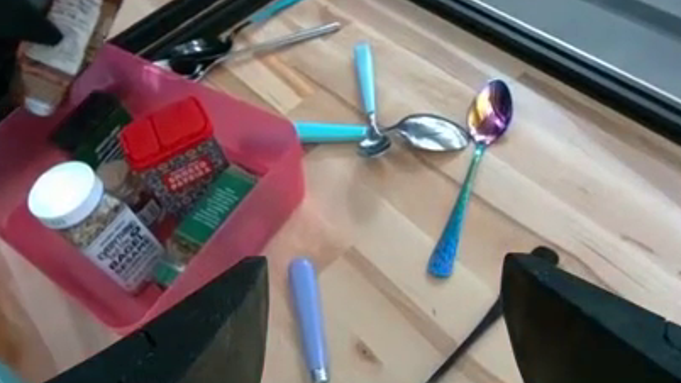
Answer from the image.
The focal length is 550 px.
Suppose the white-lidded jar at [83, 221] stays put and the blue-handled spoon at [310, 321] is blown away from it. Would the blue-handled spoon at [310, 321] drift to the right in the photo?
yes
To make the packet at [73, 19]'s bounding box enclose the blue-handled spoon at [310, 321] as well, do you extend it on the left or right side?
right
